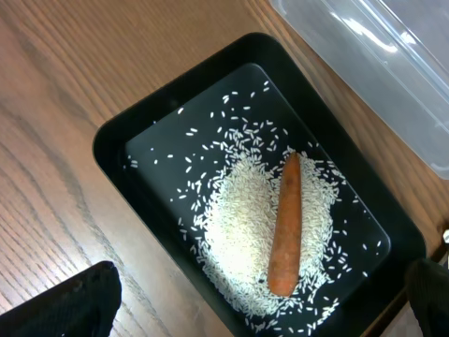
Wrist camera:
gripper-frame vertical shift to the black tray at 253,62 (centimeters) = 3.4 up
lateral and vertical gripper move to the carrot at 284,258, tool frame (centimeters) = 2.1 right; 11.3 down
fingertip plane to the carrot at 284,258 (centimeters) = 13.2
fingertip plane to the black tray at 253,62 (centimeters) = 24.9
